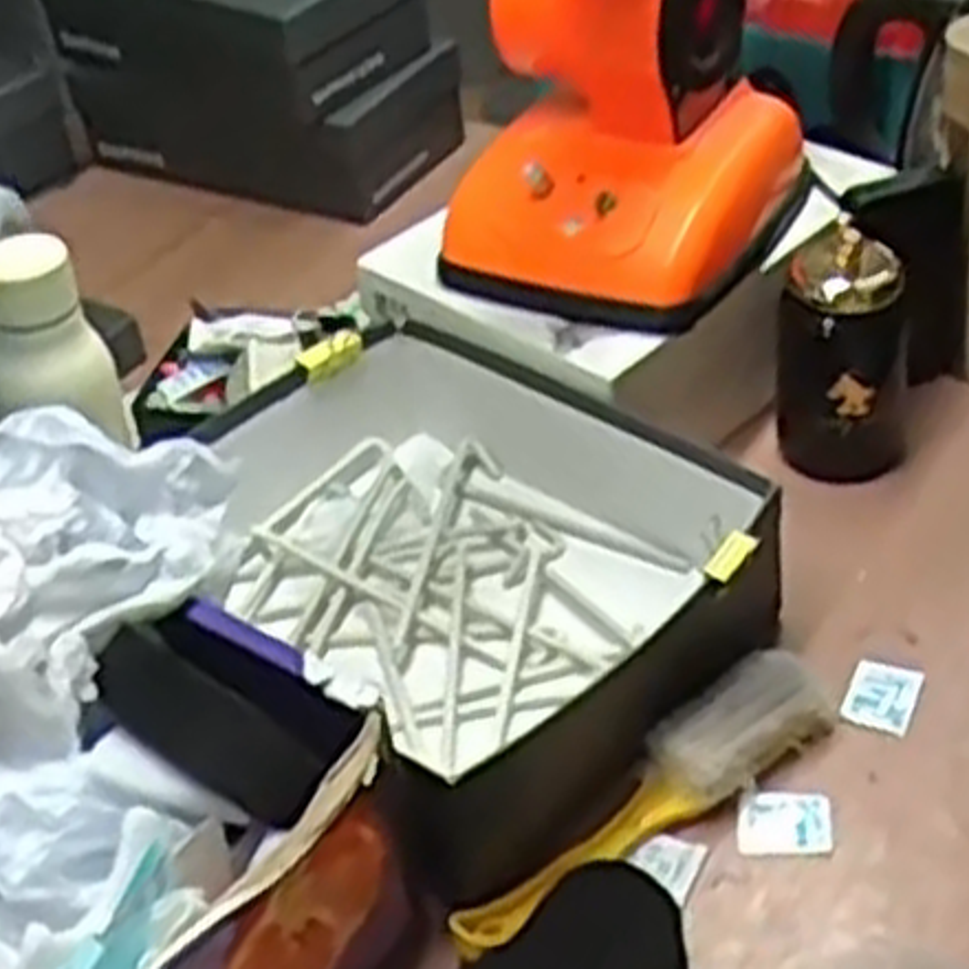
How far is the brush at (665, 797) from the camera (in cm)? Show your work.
Edge pixels: (448, 927), (814, 677)
Physical size across the view ≈ 21.7 cm
Size in the image = sqrt((814 - 448)^2 + (927 - 677)^2) = 443 px
Focal length ≈ 1650 px
Distance from the camera = focal length * physical size / size in the image = 1650 * 21.7 / 443 = 80.8 cm
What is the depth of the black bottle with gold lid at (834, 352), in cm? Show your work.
Edge pixels: (842, 221), (841, 483)
Physical size across the view ≈ 15.8 cm
Size in the image = sqrt((842 - 841)^2 + (483 - 221)^2) = 262 px
Distance from the camera = focal length * physical size / size in the image = 1650 * 15.8 / 262 = 99.5 cm
